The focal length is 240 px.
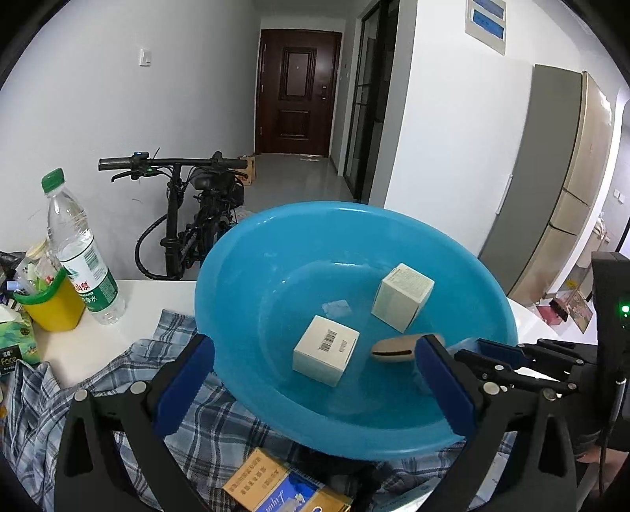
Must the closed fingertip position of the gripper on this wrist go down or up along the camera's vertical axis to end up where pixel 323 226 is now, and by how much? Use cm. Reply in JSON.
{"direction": "up", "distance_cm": 9.4}

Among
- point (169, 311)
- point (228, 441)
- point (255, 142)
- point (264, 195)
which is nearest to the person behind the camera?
point (228, 441)

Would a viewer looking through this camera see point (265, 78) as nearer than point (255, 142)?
Yes

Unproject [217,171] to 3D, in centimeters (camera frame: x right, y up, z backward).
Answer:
(-29.9, 28.9, -65.7)

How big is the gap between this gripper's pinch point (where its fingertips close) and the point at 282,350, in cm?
14.9

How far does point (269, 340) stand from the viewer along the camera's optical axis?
26.5 cm

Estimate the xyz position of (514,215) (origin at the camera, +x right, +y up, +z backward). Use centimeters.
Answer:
(140.1, 35.4, -123.6)

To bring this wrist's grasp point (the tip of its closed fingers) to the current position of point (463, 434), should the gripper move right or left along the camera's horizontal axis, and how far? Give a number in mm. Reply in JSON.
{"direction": "right", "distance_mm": 51}

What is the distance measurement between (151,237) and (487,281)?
52.35 inches

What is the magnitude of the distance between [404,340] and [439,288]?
5.19 inches

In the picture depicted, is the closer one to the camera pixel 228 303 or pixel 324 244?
pixel 228 303

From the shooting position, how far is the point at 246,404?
12.6 cm

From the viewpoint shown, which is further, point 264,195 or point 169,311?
point 264,195

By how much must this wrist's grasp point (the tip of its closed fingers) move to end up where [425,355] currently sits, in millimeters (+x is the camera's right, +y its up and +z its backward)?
(50, -6, 34)

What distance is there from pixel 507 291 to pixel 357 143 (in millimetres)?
2008

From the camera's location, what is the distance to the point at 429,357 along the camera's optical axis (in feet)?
0.303

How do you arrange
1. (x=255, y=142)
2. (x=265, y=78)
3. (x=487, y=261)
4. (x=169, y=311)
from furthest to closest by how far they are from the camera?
(x=255, y=142) > (x=265, y=78) > (x=487, y=261) > (x=169, y=311)

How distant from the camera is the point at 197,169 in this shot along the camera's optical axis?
2.076 ft

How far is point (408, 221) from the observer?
0.352m

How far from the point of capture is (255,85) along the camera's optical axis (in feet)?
9.321

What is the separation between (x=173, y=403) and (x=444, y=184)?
5.306 ft

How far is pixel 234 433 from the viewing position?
175 mm

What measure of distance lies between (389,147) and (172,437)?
1546mm

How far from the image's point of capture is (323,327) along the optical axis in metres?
0.241

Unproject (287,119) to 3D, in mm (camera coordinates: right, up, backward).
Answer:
(-433, 2332, -3328)

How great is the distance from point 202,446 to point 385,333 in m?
0.253

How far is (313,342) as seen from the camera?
0.740 feet
